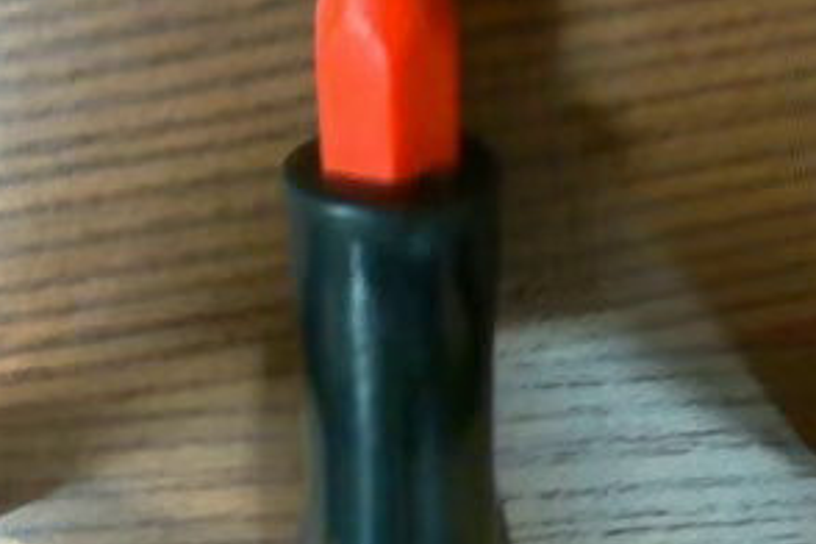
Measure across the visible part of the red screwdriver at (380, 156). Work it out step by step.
Actual size ~ 1.6 cm
Endpoints: (289, 158), (489, 154)
Size in the image = sqrt((489 - 289)**2 + (158 - 154)**2) = 200 px
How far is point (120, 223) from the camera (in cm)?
8.5
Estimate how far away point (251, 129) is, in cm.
8.2
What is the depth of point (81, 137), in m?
0.082
